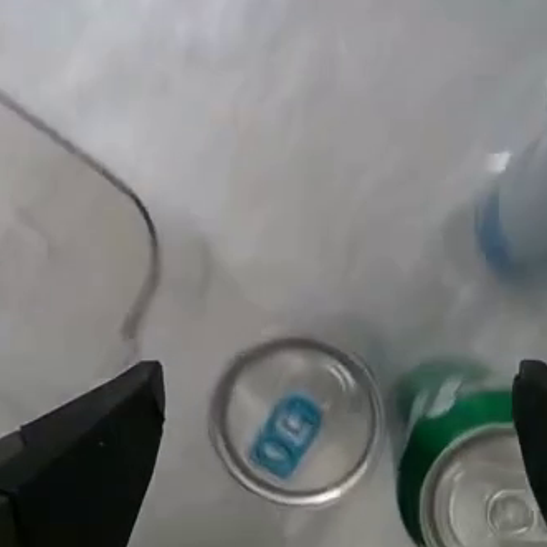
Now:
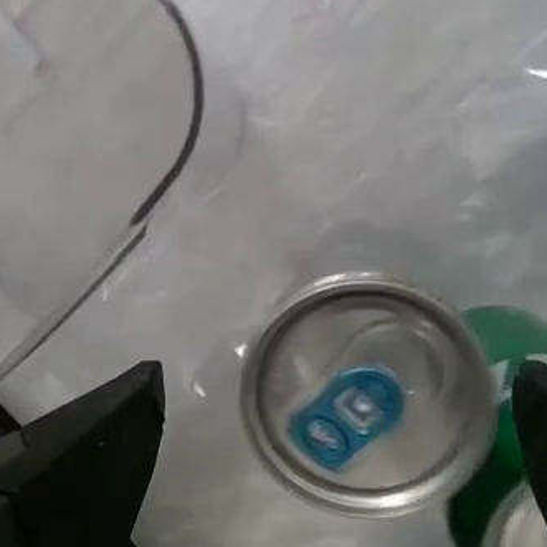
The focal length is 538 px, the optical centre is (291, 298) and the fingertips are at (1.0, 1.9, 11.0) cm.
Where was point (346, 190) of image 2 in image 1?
[295, 291]
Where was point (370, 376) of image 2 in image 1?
[294, 399]
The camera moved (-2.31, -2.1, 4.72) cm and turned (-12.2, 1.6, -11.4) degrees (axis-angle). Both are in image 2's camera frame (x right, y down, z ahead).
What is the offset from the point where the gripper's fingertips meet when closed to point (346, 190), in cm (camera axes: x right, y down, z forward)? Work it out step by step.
In image 1: (295, 291)
Lens distortion: small
Without the rotation = (295, 291) rotated by (12.2, -1.6, 11.4) degrees = (293, 175)
Shift in x = 293 - 346 = -53 px
Pixels from centre = 293 - 291 = 2 px
Depth = (focal length · move right - pixels from centre · move ahead) / shift = (538 · (-2.31) - 2 · 4.72) / (-53) = (-1242.78 - 9.44) / (-53) = -1252.22 / (-53) = 23.6 cm
Right of the camera = (x - centre x) · depth / focal length = (346 - 291) · 23.6 / 538 = 2.4 cm
Down from the camera = (y - centre y) · depth / focal length = (190 - 298) · 23.6 / 538 = -4.7 cm
From the fingertips = (right, down, depth) - fingertips = (2.4, -4.7, 23.6) - (1.0, 1.9, 11.0) = (1.4, -6.6, 12.6) cm
Would the fingertips close on that exact spot? no
